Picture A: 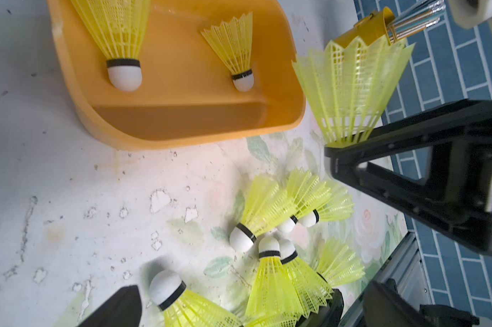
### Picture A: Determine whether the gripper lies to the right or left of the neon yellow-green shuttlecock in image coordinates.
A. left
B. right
A. left

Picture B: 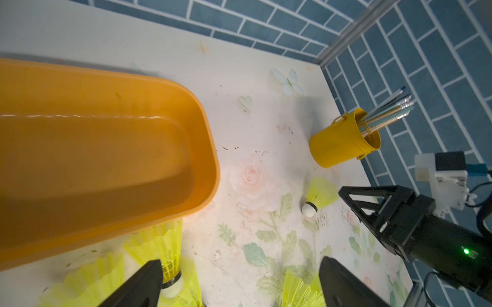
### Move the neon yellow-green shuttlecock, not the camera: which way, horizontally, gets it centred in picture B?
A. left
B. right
B. right

